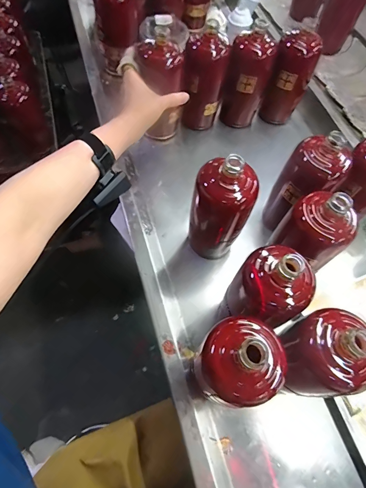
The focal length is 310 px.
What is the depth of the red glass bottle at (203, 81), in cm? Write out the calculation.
Edge pixels: (213, 19), (193, 130)
Actual size ≈ 21.9 cm
Size in pixels = √((213 - 193)² + (130 - 19)²) = 113 px
Distance from the camera = focal length · actual size / size in pixels = 310 · 21.9 / 113 = 60.1 cm
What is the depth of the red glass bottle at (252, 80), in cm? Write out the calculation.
Edge pixels: (262, 19), (234, 128)
Actual size ≈ 22.2 cm
Size in pixels = √((262 - 234)² + (128 - 19)²) = 113 px
Distance from the camera = focal length · actual size / size in pixels = 310 · 22.2 / 113 = 60.9 cm
